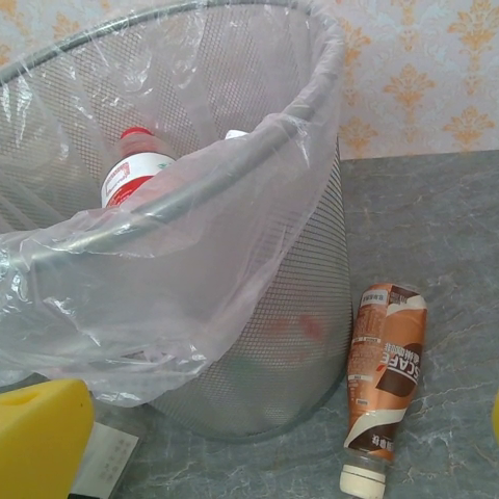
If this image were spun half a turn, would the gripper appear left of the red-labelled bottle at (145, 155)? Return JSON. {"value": "yes"}
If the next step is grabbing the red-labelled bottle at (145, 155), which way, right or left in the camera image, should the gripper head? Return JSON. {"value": "left"}
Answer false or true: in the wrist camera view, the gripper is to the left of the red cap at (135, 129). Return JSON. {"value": "false"}
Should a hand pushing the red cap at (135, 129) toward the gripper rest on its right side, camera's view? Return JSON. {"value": "no"}
